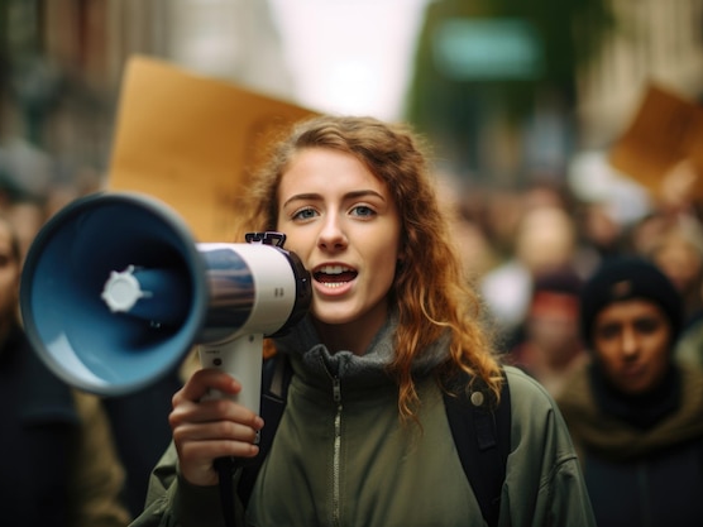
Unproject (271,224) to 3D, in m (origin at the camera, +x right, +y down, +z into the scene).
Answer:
(-0.20, -0.10, 2.38)

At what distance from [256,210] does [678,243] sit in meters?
3.53

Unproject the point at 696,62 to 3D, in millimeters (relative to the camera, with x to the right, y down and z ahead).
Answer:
(8297, -4842, 23201)

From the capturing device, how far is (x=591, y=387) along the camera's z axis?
11.3 feet

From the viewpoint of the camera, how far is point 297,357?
7.24 ft

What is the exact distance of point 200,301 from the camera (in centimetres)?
159

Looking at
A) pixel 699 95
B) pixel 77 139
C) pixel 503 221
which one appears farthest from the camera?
pixel 77 139

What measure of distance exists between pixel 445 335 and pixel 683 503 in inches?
49.5

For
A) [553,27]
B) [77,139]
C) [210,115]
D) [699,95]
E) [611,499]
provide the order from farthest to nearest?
[77,139]
[699,95]
[553,27]
[210,115]
[611,499]

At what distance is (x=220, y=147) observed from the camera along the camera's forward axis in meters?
4.00

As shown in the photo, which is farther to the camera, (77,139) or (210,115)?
(77,139)

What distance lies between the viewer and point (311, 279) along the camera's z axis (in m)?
2.10

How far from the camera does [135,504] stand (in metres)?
3.60

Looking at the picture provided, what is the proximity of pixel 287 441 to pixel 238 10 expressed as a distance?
8099 centimetres

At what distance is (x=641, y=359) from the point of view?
3.29 meters

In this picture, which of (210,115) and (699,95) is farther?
(699,95)

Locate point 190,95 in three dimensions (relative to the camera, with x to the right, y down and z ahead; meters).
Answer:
(-0.66, -0.68, 3.89)

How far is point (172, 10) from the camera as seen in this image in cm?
5345

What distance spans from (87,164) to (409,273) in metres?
32.8

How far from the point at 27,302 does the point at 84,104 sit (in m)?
34.4

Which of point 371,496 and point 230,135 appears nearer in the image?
point 371,496

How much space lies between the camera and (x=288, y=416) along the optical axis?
2.19m

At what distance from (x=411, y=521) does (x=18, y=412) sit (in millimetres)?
1800
